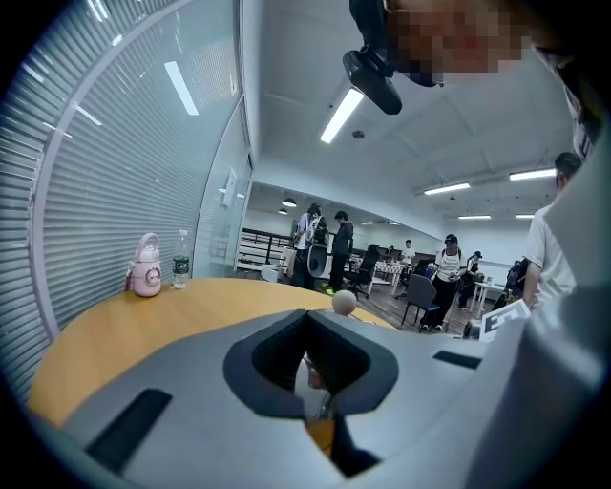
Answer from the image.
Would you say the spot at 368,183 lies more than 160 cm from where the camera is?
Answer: Yep
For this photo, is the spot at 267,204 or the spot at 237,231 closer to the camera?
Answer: The spot at 237,231
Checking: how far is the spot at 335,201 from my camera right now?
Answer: 373 cm
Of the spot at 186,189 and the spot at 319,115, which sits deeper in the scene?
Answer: The spot at 319,115
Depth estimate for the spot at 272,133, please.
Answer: 299 cm
